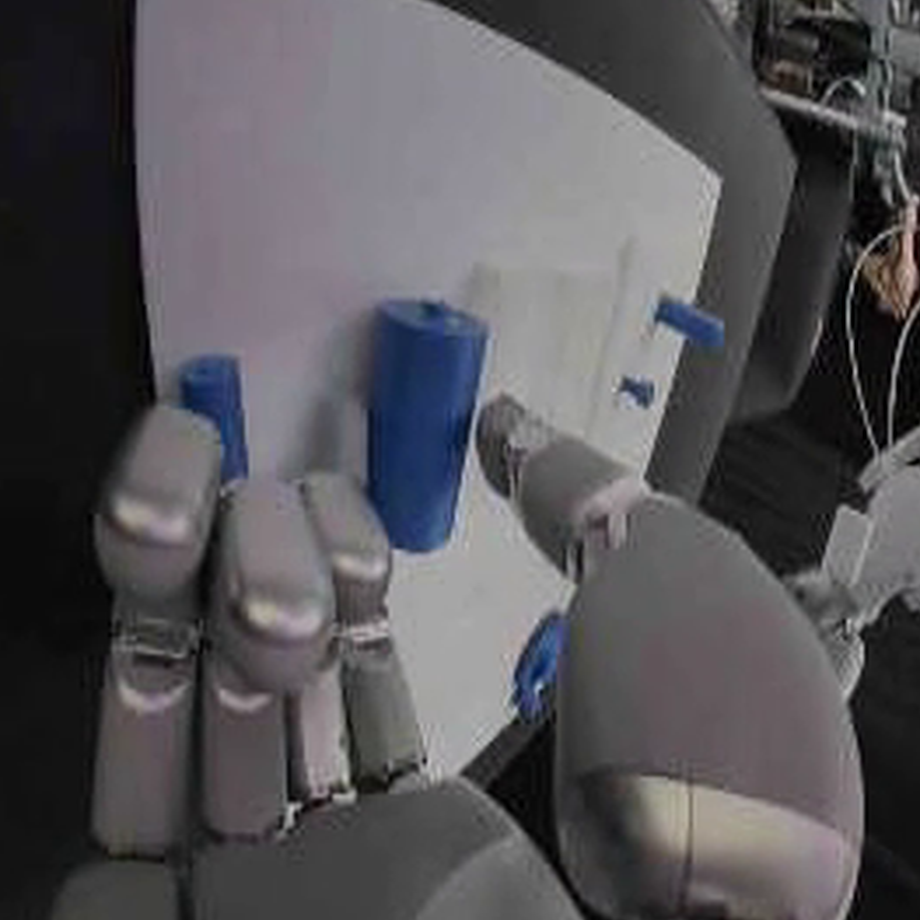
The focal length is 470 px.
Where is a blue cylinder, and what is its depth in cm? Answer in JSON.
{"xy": [428, 358], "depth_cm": 12.9}
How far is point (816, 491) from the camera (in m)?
1.799
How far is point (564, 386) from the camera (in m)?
0.236
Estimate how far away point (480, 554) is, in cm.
24.3
